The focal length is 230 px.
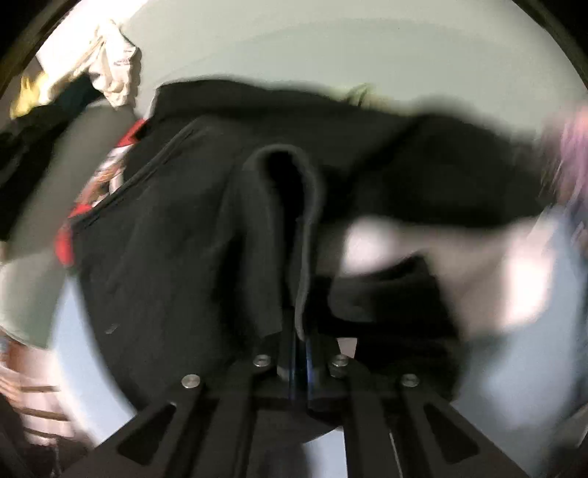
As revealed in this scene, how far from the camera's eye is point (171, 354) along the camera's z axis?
132 mm

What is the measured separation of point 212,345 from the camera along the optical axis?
0.129 metres

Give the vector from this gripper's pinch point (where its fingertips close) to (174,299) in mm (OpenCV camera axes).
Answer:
(-87, -3, 16)

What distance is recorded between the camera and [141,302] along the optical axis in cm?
15.1

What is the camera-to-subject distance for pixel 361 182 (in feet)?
0.494

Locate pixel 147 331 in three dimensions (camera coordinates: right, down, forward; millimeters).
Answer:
(-113, 61, 142)

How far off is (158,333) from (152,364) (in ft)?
0.086

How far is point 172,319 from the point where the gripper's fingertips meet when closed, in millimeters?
89

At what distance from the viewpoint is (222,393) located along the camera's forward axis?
6.1 cm

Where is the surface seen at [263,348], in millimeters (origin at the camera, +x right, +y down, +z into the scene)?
(-13, 39, 88)

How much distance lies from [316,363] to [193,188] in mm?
159

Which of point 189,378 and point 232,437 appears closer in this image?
point 232,437

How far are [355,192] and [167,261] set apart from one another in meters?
0.149

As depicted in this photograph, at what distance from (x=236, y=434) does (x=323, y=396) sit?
0.105 feet

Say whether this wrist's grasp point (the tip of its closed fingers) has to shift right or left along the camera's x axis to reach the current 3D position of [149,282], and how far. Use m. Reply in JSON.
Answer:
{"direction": "left", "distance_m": 0.117}

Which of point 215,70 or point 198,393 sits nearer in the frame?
point 198,393

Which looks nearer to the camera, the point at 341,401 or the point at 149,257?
the point at 341,401

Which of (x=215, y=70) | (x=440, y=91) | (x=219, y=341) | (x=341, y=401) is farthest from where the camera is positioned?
(x=215, y=70)

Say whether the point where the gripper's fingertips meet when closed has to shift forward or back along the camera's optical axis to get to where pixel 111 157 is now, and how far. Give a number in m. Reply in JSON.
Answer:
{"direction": "forward", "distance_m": 0.218}

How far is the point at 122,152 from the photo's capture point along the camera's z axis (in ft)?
1.114

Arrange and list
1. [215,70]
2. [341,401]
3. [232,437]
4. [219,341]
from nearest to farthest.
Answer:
[232,437]
[341,401]
[219,341]
[215,70]

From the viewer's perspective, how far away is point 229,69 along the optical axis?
27.6 cm

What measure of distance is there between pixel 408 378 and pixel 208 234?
15.2cm

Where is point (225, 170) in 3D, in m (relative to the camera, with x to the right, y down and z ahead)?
(-0.055, -0.067, 0.168)

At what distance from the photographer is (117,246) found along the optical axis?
0.174 m

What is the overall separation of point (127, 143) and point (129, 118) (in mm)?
133

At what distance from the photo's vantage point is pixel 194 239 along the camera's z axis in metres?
0.158
